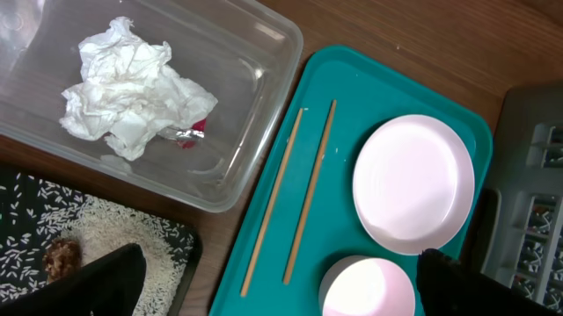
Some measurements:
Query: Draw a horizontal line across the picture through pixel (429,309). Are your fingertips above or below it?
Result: above
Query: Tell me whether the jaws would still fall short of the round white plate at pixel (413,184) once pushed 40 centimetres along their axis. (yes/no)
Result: no
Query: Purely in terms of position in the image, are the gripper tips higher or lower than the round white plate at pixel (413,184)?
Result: lower
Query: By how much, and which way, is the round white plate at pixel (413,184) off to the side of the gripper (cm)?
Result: 18.2 right
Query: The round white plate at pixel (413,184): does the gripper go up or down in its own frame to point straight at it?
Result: down
